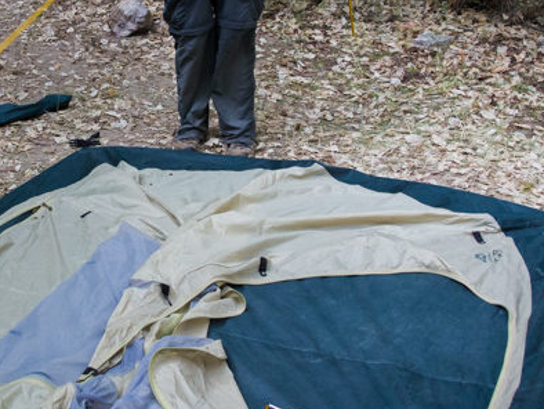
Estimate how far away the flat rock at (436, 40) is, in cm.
480.5
